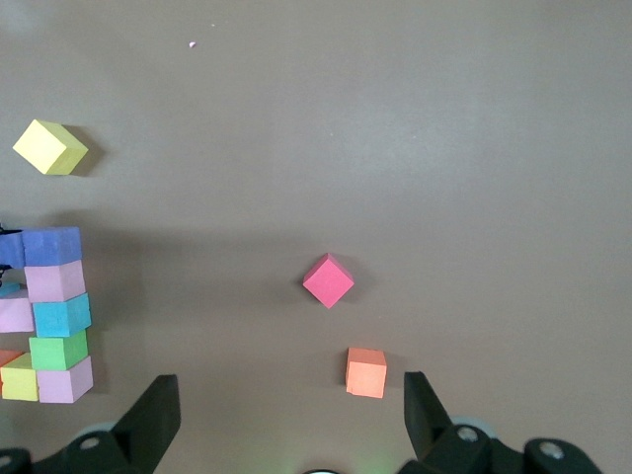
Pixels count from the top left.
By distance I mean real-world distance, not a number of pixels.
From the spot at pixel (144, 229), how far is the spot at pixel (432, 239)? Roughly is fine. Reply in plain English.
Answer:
Around 503 millimeters.
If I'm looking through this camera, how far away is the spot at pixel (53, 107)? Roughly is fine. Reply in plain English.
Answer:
Around 648 millimeters.
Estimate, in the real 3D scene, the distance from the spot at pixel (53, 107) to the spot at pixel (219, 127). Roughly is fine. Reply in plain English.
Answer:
It comes to 289 millimeters.
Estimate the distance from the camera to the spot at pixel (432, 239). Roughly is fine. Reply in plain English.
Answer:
Its depth is about 657 millimeters.
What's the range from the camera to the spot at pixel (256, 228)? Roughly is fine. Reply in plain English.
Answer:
I'd say 666 millimeters.
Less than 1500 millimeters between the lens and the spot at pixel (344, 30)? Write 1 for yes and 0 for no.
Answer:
1
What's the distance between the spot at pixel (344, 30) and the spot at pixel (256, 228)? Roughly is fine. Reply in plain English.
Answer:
Around 357 millimeters.
